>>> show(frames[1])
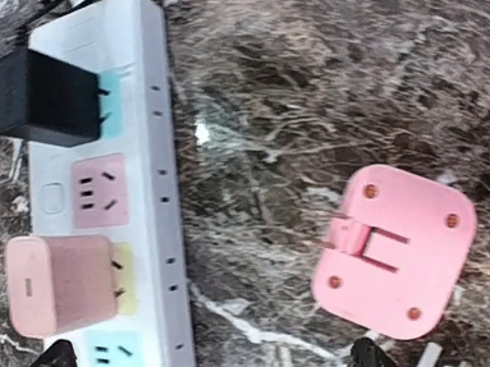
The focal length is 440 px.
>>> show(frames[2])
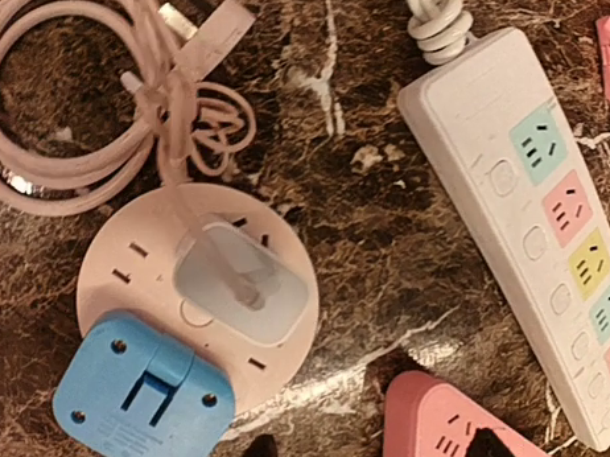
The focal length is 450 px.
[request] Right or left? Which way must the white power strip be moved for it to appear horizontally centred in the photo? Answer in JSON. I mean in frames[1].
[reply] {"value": "right"}
